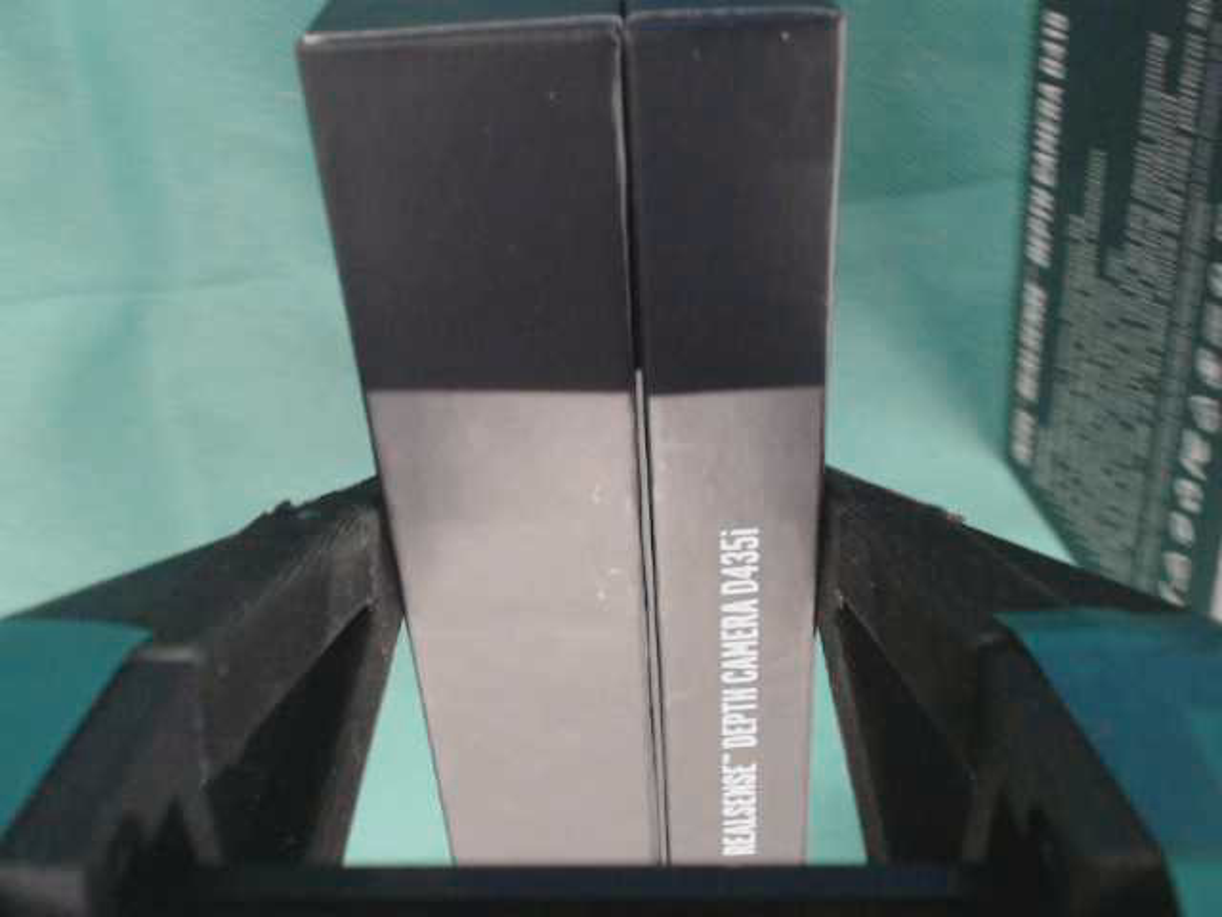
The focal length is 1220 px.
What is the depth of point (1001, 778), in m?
0.097
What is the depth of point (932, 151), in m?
0.257
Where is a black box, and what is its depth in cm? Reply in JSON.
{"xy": [468, 132], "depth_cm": 12.0}
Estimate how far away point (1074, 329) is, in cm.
24.6
